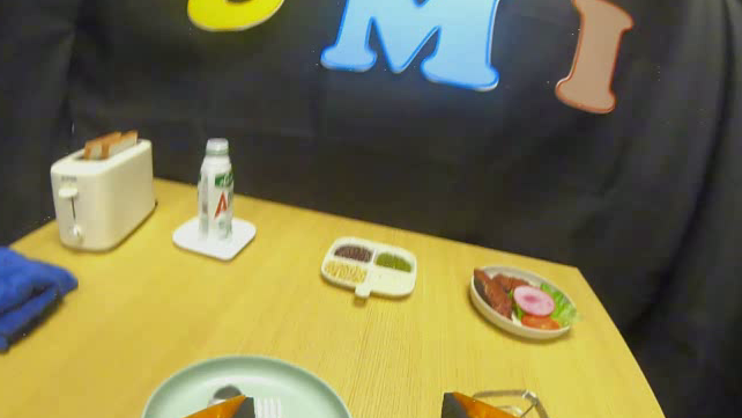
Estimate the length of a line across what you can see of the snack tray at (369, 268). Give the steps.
Physical size ≈ 16.3 cm
Edge pixels: (323, 259), (415, 281)
Apparent size = √((415 - 323)² + (281 - 259)²) = 95 px
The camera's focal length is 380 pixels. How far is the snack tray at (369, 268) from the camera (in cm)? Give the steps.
Distance from the camera = focal length × physical size / apparent size = 380 × 16.3 / 95 = 65.2 cm
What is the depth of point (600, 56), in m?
0.554
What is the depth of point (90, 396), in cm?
31.3
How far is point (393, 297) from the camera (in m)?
0.596
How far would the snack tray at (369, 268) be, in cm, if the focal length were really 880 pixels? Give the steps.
Distance from the camera = focal length × physical size / apparent size = 880 × 16.3 / 95 = 151.0 cm
